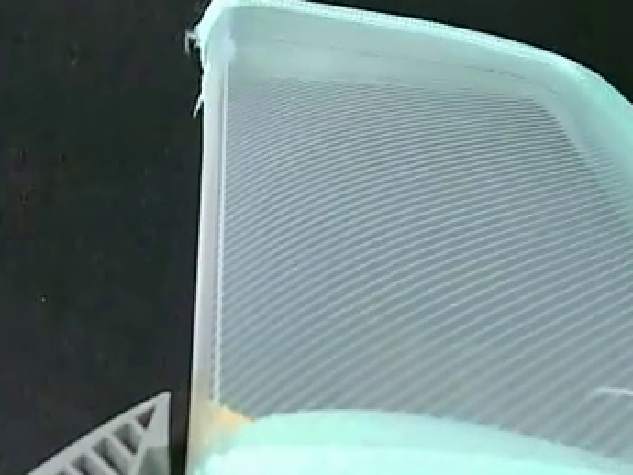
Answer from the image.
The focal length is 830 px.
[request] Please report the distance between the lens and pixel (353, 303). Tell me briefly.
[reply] Looking through the camera, pixel (353, 303) is about 20.1 cm away.
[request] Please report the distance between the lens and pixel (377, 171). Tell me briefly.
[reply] Looking through the camera, pixel (377, 171) is about 23.1 cm away.
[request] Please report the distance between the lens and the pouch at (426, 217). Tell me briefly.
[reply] Looking through the camera, the pouch at (426, 217) is about 22.3 cm away.
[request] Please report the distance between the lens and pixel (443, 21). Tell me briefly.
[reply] Looking through the camera, pixel (443, 21) is about 28.5 cm away.
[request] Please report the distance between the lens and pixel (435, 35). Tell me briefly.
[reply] Looking through the camera, pixel (435, 35) is about 25.2 cm away.
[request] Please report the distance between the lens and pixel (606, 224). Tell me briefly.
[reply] Looking through the camera, pixel (606, 224) is about 22.8 cm away.
